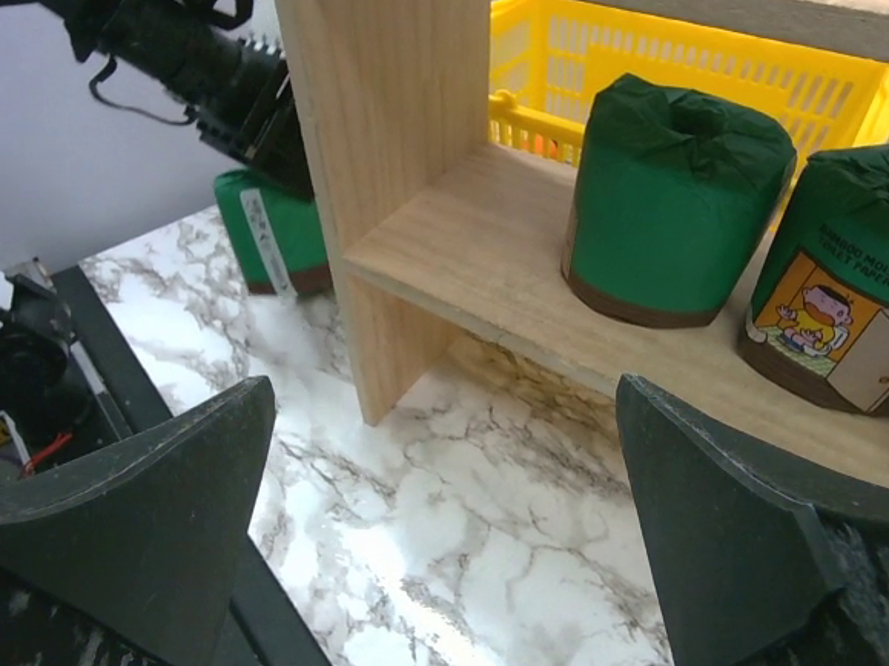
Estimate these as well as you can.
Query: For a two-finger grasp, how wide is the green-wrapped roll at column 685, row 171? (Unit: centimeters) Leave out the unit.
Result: 10.5
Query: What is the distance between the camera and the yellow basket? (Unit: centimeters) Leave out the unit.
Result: 81.1
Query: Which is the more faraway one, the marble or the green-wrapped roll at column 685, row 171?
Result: marble
